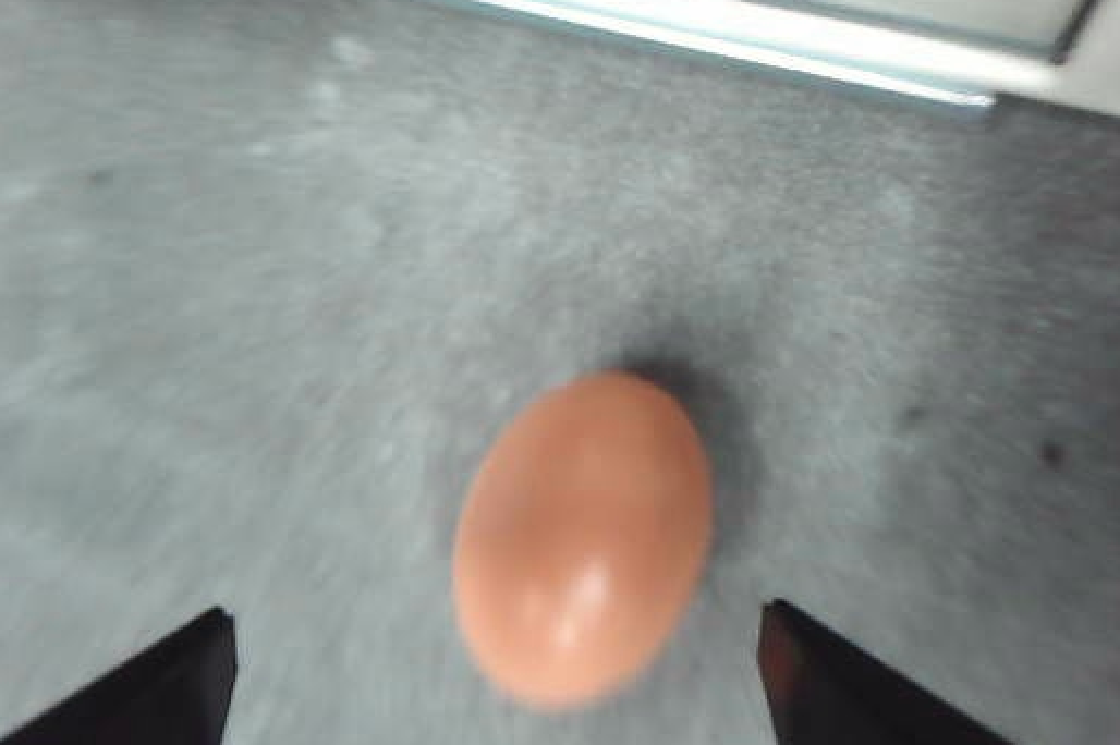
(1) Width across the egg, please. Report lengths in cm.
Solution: Roughly 4.3 cm
